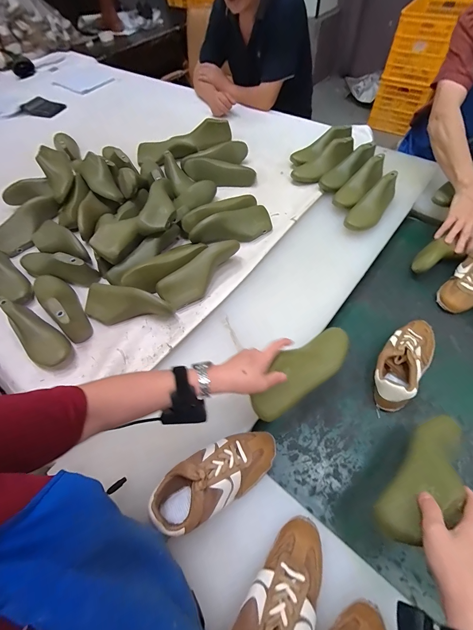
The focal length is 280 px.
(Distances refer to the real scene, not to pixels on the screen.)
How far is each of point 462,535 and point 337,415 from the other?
0.272 metres

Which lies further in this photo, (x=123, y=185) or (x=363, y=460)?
(x=123, y=185)

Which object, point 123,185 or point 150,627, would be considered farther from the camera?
point 123,185

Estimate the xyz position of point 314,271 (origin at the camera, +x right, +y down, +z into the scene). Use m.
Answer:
(0.202, -0.112, 0.727)

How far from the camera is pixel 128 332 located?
642 millimetres

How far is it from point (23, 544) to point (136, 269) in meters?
0.550

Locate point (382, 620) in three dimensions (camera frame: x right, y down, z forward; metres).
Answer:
(0.195, 0.409, 0.374)

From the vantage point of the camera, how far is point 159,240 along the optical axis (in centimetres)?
73.0

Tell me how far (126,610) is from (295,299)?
0.599 m

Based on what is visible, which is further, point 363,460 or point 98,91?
point 98,91

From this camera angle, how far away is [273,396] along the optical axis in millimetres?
465

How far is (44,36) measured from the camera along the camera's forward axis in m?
1.577

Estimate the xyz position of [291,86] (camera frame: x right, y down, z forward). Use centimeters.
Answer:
(24.7, -102.6, 125.6)

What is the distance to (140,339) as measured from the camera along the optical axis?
63.9 cm

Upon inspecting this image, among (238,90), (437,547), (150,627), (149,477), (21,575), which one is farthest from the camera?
(238,90)

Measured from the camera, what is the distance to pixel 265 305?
2.226 ft

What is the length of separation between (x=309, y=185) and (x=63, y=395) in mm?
882

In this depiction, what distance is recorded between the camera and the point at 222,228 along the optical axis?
0.749 meters

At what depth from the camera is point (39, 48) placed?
4.664 feet

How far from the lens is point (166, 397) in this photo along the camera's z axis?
1.280 ft

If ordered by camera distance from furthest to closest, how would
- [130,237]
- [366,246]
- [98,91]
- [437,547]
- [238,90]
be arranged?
[98,91] > [238,90] > [366,246] > [130,237] > [437,547]

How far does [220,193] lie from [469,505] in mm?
896

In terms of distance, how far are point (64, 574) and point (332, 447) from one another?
47.7cm
